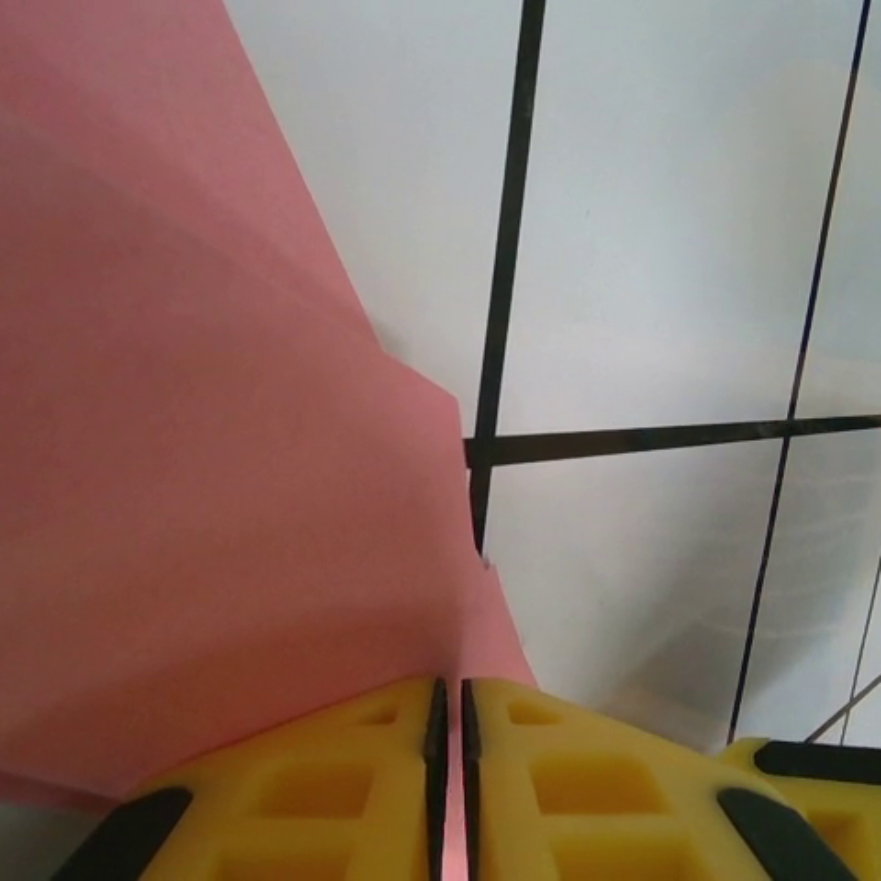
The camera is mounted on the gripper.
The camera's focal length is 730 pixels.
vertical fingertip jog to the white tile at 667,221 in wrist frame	Up by 2.1in.
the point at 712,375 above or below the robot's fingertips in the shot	Above.
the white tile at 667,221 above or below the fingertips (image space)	Above.
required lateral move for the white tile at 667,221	Right.
